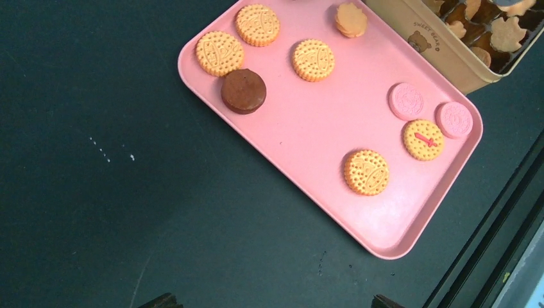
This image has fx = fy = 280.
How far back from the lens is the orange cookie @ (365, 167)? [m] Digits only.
0.287
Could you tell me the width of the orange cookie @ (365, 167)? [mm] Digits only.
48
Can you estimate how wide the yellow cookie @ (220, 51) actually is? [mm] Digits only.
48
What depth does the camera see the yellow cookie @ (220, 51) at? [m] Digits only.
0.283
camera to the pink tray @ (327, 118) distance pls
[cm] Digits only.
30.2
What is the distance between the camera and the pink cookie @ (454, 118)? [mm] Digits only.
325
